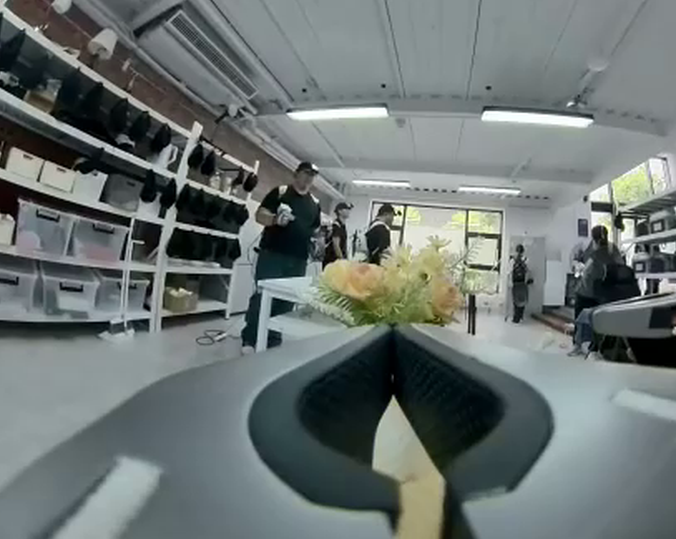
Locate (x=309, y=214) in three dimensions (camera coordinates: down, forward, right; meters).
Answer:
(-0.499, 2.325, -0.271)

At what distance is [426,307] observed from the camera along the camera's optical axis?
24.7cm

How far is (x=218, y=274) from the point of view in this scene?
11.026 feet

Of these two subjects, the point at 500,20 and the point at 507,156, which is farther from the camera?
the point at 507,156

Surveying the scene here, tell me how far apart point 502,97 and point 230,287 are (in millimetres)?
4104

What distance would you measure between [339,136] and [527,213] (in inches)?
183.52

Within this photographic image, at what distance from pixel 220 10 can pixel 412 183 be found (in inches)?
175.62

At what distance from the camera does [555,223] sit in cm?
455.9

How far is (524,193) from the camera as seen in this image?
4365 mm

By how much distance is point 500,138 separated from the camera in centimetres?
284.7

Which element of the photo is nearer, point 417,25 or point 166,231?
point 417,25

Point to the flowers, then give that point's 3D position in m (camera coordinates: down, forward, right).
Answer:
(386,279), at (0.011, 0.248, 0.047)

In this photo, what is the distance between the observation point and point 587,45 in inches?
34.73

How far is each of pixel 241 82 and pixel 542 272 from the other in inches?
282.70

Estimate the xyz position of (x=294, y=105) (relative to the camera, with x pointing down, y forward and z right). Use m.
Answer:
(-2.222, 3.036, -0.699)

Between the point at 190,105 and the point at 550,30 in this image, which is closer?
the point at 550,30

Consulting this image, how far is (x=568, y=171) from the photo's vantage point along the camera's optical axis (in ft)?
10.64

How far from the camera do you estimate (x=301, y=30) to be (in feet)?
5.68
